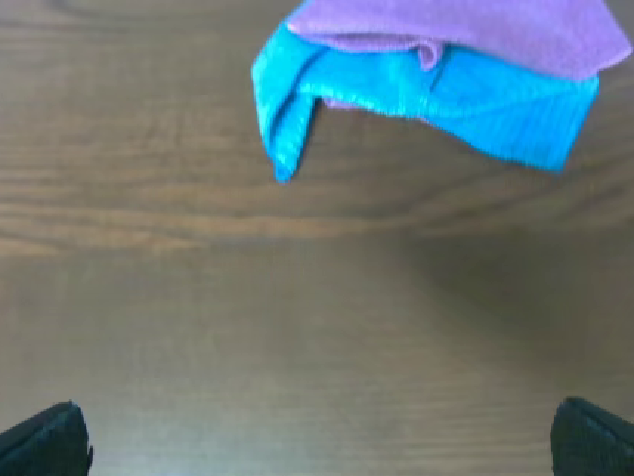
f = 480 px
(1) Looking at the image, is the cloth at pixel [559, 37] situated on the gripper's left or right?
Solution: right
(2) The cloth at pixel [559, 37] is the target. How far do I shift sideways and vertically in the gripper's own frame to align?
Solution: right 15.6 cm; up 7.6 cm
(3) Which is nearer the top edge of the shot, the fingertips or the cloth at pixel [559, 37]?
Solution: the cloth at pixel [559, 37]
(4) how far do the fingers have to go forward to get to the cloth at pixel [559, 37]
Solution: approximately 26.2 cm
